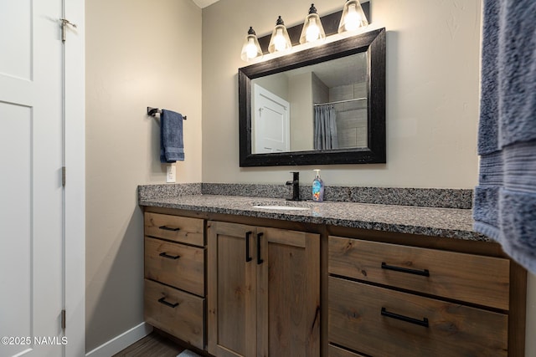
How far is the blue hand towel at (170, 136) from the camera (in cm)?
166.9
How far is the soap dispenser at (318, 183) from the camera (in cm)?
147.3
